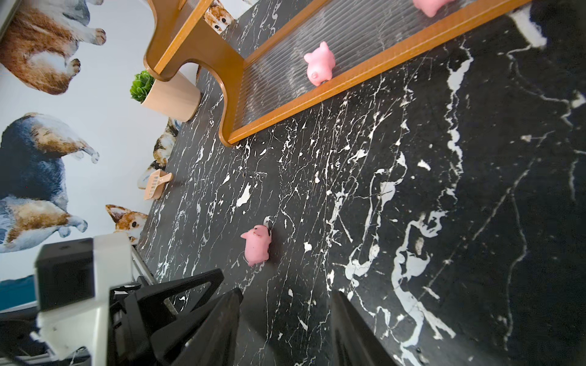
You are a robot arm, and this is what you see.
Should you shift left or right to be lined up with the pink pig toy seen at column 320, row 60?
right
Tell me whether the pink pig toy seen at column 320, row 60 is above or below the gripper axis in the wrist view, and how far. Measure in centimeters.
10.4 centimetres up
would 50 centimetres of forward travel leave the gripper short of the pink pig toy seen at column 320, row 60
no
